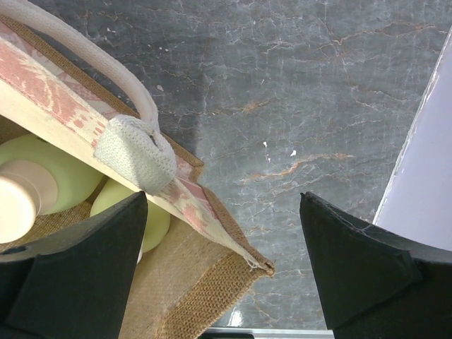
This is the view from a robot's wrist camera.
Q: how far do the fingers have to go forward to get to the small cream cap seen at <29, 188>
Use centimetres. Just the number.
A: 2.6
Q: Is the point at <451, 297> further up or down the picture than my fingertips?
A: down
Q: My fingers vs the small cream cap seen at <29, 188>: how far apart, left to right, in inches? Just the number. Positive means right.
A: -5.2
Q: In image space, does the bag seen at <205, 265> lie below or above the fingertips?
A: below
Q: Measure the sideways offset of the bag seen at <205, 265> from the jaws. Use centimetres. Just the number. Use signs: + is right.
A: -1.2
